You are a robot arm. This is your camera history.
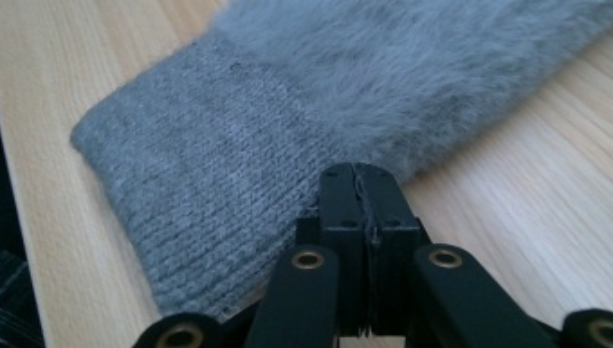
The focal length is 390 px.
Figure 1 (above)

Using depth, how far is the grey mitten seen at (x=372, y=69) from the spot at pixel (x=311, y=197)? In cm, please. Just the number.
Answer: 5.7
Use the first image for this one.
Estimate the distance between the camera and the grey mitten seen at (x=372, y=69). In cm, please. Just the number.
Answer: 13.2
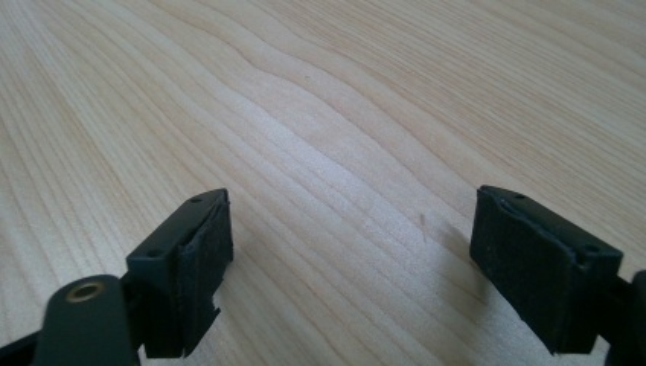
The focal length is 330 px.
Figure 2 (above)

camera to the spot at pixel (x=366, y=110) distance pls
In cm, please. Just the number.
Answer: 13.3
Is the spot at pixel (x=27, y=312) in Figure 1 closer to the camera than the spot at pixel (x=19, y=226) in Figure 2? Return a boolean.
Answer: false
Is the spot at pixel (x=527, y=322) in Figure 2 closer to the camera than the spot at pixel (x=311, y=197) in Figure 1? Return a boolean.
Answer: true
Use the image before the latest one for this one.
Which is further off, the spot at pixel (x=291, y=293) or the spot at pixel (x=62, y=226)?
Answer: spot at pixel (x=62, y=226)
